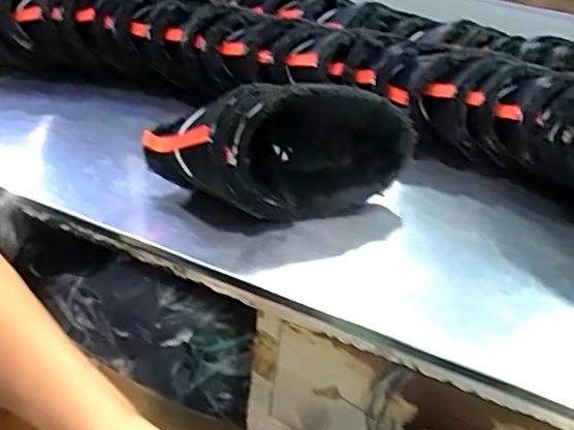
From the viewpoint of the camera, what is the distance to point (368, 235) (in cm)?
60.9

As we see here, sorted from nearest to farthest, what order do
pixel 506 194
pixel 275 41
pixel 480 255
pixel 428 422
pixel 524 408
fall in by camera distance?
pixel 524 408, pixel 428 422, pixel 480 255, pixel 506 194, pixel 275 41

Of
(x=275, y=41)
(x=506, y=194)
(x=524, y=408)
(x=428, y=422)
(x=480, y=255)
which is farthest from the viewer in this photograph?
(x=275, y=41)

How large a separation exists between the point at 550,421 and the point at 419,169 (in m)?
0.349

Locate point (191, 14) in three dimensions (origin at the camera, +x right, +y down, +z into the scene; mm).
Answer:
(-137, -287, 832)

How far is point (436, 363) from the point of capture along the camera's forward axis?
1.595 ft

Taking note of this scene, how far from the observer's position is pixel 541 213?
682mm

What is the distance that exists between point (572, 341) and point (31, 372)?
1.434ft

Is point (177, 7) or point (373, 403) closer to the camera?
point (373, 403)

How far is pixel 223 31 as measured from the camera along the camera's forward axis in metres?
0.813

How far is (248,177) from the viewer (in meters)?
0.573

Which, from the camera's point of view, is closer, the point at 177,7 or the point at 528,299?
the point at 528,299

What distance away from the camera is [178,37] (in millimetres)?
825

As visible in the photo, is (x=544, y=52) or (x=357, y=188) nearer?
(x=357, y=188)

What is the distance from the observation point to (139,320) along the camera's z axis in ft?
3.104

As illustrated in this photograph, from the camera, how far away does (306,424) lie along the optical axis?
0.607m

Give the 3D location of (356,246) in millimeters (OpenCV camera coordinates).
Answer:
(72, 32, 597)

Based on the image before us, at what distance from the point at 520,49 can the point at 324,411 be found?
618mm

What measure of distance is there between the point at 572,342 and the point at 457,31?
555 millimetres

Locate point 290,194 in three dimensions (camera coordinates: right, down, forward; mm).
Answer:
(4, -21, 609)

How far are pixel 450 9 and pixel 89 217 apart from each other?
79.2 cm

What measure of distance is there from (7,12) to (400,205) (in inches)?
24.87

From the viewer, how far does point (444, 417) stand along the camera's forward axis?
513mm
